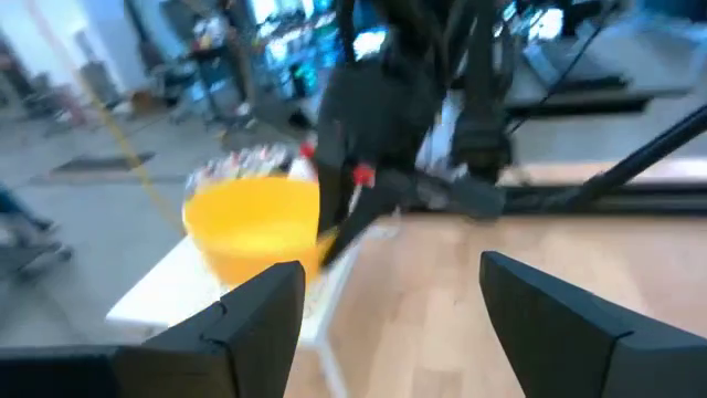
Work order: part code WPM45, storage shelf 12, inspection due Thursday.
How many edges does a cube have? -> Twelve
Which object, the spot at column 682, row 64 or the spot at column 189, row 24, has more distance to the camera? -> The spot at column 189, row 24, I'd say.
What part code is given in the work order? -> WPM45
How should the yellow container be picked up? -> Grip it gently by the rim
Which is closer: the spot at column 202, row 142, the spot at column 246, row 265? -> Pretty sure it's the spot at column 246, row 265.
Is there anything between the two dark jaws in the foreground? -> No, the jaws are open and nothing is held between them.
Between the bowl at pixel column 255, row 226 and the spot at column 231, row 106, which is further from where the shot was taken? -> It would be the spot at column 231, row 106.
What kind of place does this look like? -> A robotics lab or workshop
